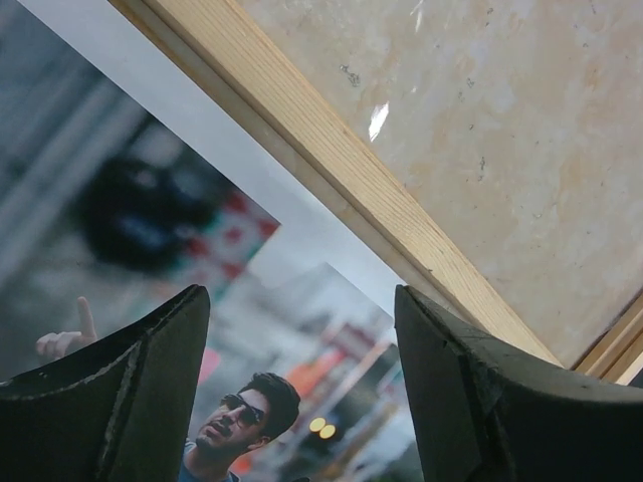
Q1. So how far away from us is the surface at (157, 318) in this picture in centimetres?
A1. 10.7 centimeters.

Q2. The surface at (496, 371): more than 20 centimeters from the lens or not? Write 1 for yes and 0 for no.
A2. 0

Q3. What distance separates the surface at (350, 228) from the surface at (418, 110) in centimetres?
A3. 5.7 centimeters.

